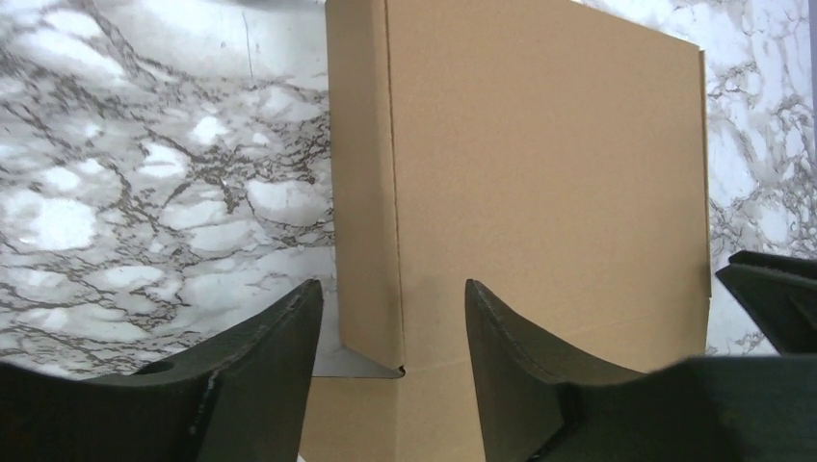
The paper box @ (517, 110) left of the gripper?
no
